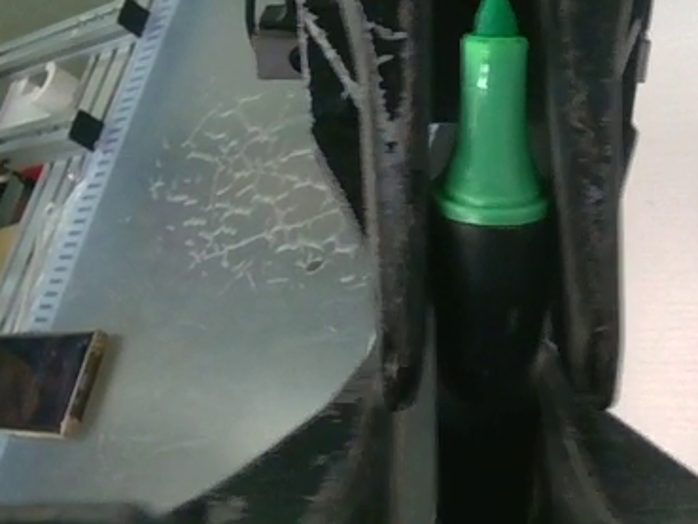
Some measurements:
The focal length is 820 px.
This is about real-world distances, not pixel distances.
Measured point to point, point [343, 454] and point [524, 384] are 33 mm apart.
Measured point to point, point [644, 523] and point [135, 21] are 802 mm apart.
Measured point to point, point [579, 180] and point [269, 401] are 400 mm apart.
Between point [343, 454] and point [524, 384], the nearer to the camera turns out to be point [343, 454].
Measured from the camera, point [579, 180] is 99 mm away.
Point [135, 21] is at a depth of 799 mm.
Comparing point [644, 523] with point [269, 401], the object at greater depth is point [269, 401].
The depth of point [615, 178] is 99 mm.
